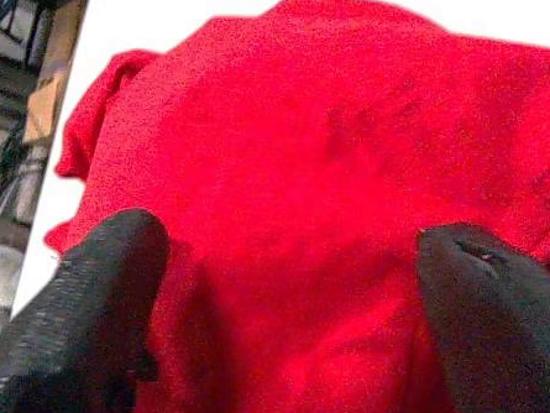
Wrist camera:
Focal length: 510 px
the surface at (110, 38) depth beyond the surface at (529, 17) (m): 0.352
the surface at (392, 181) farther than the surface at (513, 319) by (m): 0.048
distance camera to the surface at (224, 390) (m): 0.112
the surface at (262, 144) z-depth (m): 0.125
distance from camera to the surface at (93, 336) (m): 0.062
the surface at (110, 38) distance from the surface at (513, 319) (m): 0.529
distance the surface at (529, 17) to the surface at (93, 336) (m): 0.166
